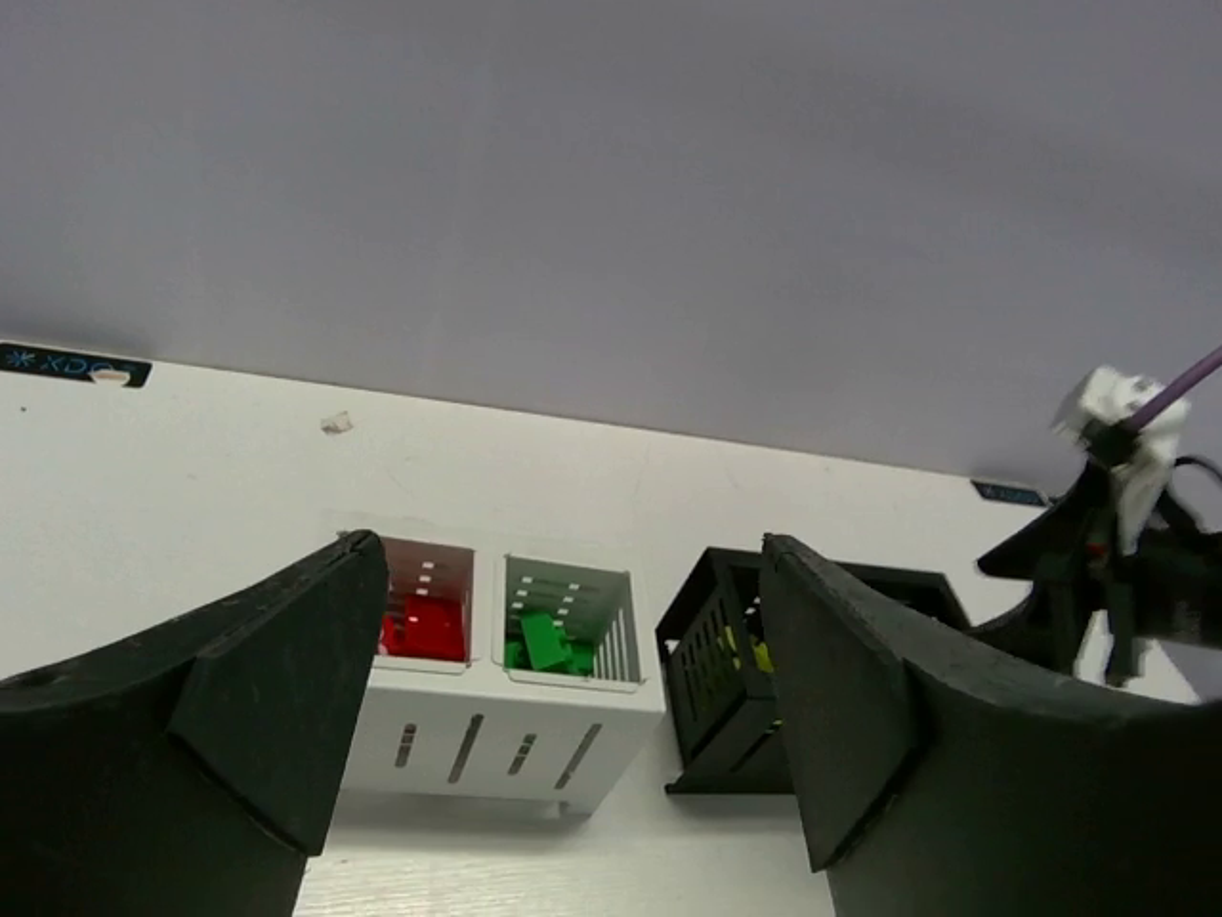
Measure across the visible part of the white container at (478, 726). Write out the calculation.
True size ≈ 15.0 cm
Edge pixels: (476, 795), (503, 535)
Size in the image = √((503 − 476)² + (795 − 535)²) = 261 px
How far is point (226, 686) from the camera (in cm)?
8.6
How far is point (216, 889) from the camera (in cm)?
8.5
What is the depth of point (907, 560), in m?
0.745
